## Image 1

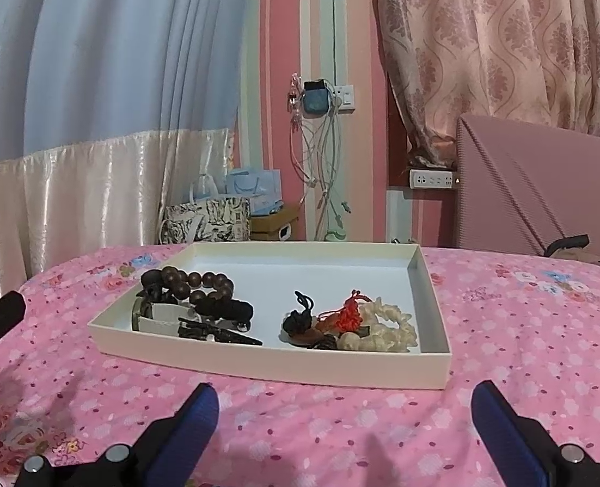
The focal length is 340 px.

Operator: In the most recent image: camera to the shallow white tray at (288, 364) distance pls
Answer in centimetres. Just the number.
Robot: 23.3
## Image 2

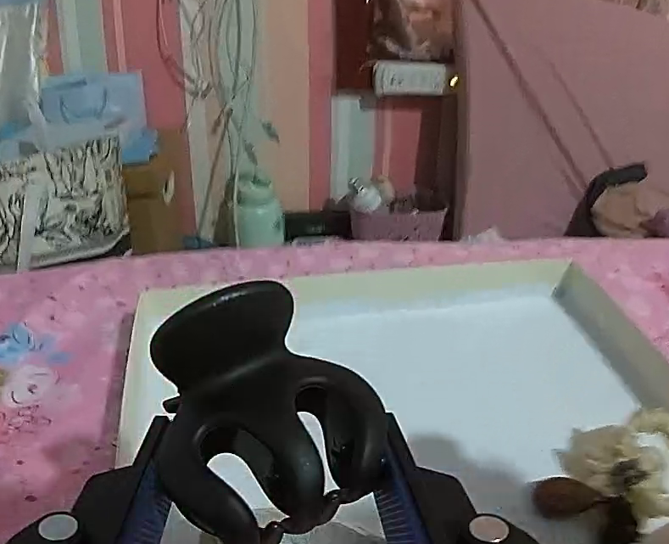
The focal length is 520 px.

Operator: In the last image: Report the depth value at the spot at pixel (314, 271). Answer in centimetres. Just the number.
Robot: 41.5
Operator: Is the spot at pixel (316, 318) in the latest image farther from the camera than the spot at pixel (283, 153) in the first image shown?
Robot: No
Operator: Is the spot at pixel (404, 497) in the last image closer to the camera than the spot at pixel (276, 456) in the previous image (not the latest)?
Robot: Yes
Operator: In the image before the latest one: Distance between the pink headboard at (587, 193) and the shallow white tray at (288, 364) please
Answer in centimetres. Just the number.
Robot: 115.9
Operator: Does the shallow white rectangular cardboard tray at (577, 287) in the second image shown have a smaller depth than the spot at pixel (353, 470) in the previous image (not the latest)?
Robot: No
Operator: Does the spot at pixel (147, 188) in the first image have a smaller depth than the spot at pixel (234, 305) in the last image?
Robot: No
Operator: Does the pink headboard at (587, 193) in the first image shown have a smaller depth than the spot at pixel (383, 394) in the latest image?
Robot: No
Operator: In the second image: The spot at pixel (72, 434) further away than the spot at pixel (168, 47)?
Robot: No
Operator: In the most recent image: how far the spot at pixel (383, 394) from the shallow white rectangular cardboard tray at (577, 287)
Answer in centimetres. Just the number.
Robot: 19.3
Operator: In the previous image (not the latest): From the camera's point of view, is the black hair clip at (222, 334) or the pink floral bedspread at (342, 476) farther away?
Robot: black hair clip
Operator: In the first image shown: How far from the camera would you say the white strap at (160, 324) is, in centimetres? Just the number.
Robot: 27.9
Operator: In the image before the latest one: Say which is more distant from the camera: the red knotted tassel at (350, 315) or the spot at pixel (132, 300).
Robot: spot at pixel (132, 300)
